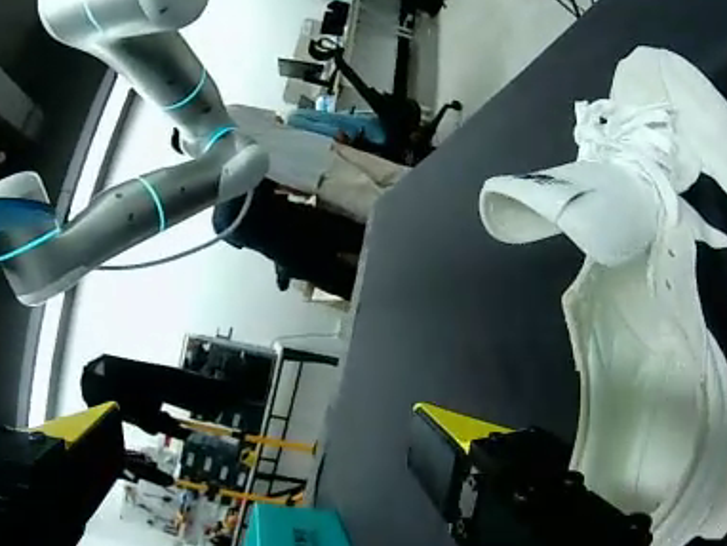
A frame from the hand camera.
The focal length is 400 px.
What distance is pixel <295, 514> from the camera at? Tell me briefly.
Approximately 0.63 m.
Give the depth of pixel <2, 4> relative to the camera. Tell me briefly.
1.51 m, roughly.
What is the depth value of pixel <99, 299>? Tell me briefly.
The depth is 2.76 m.
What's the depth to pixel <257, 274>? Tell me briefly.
Looks like 3.14 m.
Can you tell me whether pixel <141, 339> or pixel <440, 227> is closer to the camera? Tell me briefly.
Pretty sure it's pixel <440, 227>.
